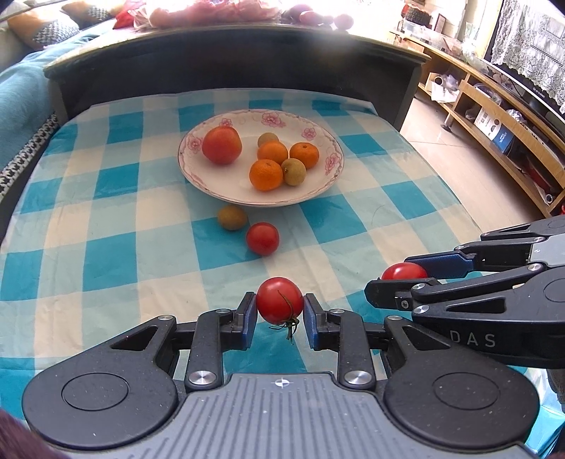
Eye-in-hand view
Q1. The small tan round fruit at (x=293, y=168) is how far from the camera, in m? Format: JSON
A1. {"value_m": 0.263}

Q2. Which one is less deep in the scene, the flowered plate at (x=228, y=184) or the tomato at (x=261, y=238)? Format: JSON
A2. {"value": "tomato"}

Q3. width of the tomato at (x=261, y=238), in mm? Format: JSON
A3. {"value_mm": 29}

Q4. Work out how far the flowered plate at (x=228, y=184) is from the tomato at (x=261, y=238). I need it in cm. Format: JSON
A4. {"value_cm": 8.7}

